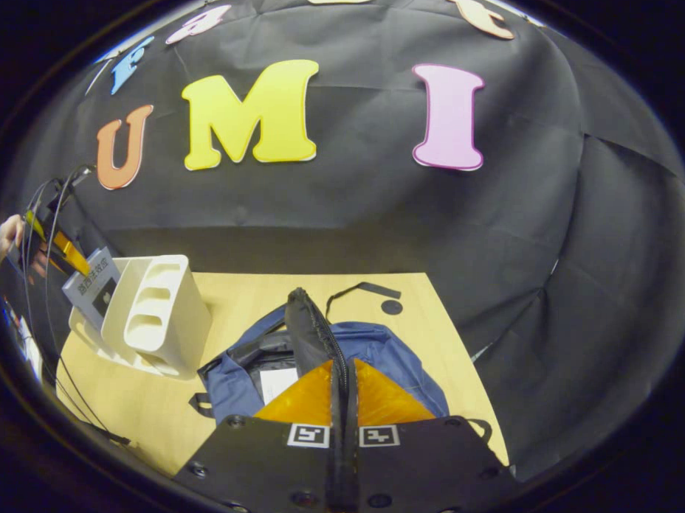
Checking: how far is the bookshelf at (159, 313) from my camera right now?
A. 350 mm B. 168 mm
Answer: A. 350 mm
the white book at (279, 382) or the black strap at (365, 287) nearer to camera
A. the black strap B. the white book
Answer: B. the white book
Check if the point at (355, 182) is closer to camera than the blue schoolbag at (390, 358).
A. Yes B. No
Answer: B. No
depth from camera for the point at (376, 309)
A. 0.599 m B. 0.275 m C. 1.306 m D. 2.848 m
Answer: A. 0.599 m
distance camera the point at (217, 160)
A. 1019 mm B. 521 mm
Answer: B. 521 mm
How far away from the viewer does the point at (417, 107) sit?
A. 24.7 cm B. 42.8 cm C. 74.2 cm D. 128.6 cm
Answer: B. 42.8 cm
